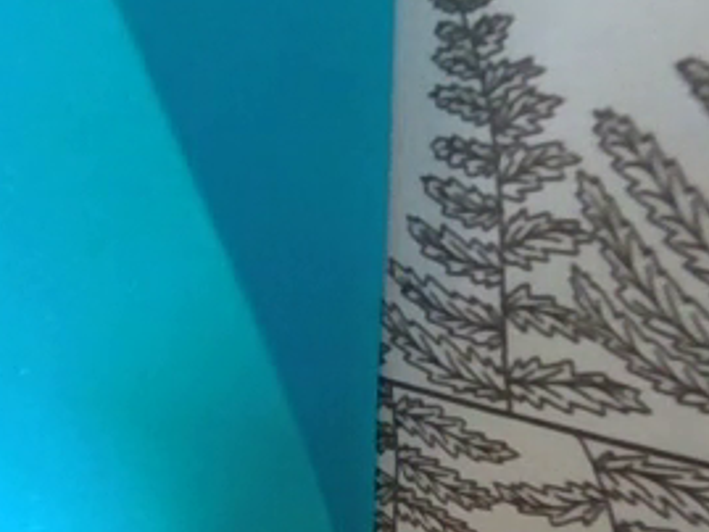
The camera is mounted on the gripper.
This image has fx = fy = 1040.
**Give me the depth of the spot at [177, 449].**
3.2 in

**what is distance of the spot at [285, 254] to the camera**
2.8 in

**Give me the range from the camera to the spot at [225, 167].**
2.8 in

